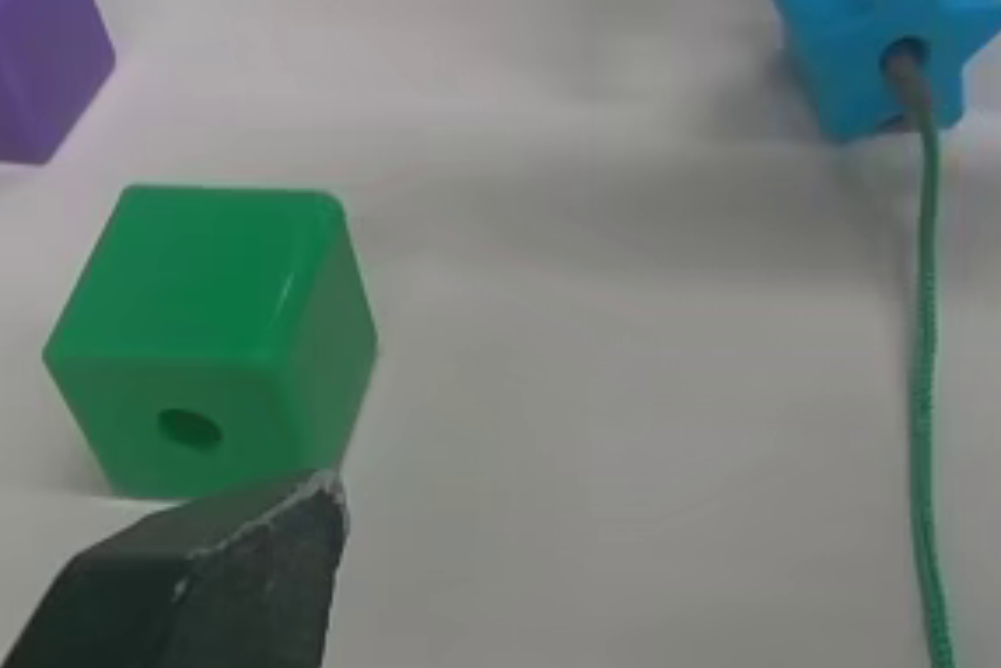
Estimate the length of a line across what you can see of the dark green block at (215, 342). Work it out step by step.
Actual span ≈ 4.2 cm
Endpoints: (47, 342), (376, 342)
Span in the image = 376 - 47 = 329 px
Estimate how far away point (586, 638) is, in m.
0.159
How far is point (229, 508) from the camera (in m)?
0.091
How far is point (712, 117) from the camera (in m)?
0.223
